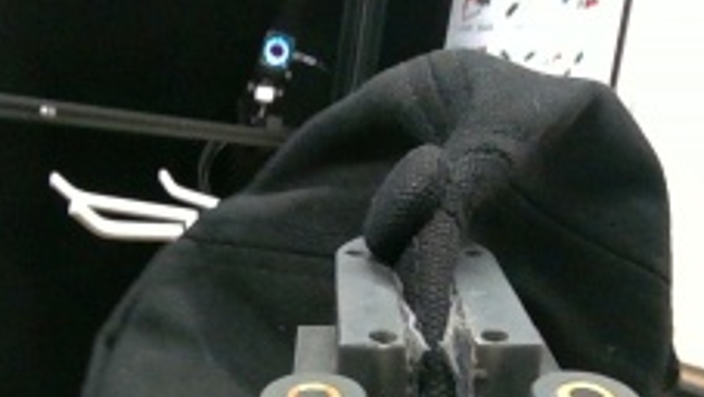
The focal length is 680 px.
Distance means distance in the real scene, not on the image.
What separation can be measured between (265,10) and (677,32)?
4.487 ft

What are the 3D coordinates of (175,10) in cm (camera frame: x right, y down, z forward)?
(-34.5, -36.4, 134.3)

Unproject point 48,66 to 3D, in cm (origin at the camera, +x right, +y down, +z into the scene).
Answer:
(-53.2, -22.9, 119.5)

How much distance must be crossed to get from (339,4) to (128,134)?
0.60 meters

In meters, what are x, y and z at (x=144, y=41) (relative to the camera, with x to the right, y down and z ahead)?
(-0.396, -0.297, 1.308)

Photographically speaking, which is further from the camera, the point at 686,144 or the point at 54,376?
the point at 686,144

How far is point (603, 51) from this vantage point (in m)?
1.49

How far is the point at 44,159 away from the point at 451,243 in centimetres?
125.7

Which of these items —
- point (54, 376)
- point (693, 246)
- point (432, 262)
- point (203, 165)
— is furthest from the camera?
point (693, 246)

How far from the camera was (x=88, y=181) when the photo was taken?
1294 millimetres

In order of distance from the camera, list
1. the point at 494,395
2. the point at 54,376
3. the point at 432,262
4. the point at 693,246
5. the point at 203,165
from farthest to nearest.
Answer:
the point at 693,246 → the point at 203,165 → the point at 54,376 → the point at 432,262 → the point at 494,395

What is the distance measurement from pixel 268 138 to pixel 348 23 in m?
0.33

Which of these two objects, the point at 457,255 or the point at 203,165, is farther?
the point at 203,165

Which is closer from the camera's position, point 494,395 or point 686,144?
point 494,395

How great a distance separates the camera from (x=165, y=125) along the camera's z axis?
4.465ft

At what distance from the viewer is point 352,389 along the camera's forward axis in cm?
7.2

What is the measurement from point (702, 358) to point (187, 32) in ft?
3.88

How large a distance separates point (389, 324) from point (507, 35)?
5.390 ft

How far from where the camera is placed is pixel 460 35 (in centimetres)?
171.2

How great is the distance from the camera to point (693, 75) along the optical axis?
208.8 centimetres

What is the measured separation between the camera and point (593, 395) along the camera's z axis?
2.83 inches

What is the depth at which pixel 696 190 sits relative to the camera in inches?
80.64

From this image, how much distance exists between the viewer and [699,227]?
2033 mm
